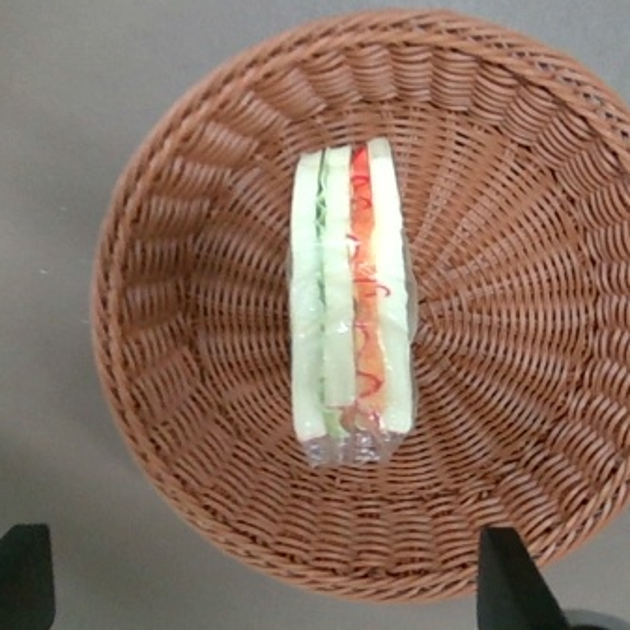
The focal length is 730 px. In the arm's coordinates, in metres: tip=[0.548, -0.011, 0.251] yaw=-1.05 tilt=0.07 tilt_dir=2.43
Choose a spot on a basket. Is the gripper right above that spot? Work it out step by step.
Basket: at (563, 315)
Spot straight below the gripper: (314, 375)
Error right in the picture ≈ 0.123 m
Error up in the picture ≈ 0.003 m
Picture right, in the arm's axes = (cos(yaw), sin(yaw)) = (cos(-1.05), sin(-1.05)) = (0.498, -0.867)
Picture up, in the arm's axes = (-sin(yaw), cos(yaw)) = (0.867, 0.498)
Move = error right × picture right + error up × picture up = 0.123 × (0.498, -0.867) + 0.003 × (0.867, 0.498) = (0.064, -0.105) m
Goal = tip + move = (0.548, -0.011) + (0.064, -0.105) = (0.612, -0.116) m
Length of the move = √(0.064² + (-0.105)²) = 0.123 m
Lined up (within 0.02 m)? 0.123 ≥ 0.02, so no
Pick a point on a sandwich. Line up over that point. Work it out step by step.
Sandwich: at (356, 315)
Spot straight below the gripper: (314, 375)
Error right in the picture ≈ 0.016 m
Error up in the picture ≈ 0.021 m
Picture right, in the arm's axes = (cos(yaw), sin(yaw)) = (cos(-1.05), sin(-1.05)) = (0.498, -0.867)
Picture up, in the arm's axes = (-sin(yaw), cos(yaw)) = (0.867, 0.498)
Move = error right × picture right + error up × picture up = 0.016 × (0.498, -0.867) + 0.021 × (0.867, 0.498) = (0.026, -0.003) m
Goal = tip + move = (0.548, -0.011) + (0.026, -0.003) = (0.574, -0.014) m
Length of the move = √(0.026² + (-0.003)²) = 0.026 m
Already lined up (within 0.02 m)? 0.026 ≥ 0.02, so no
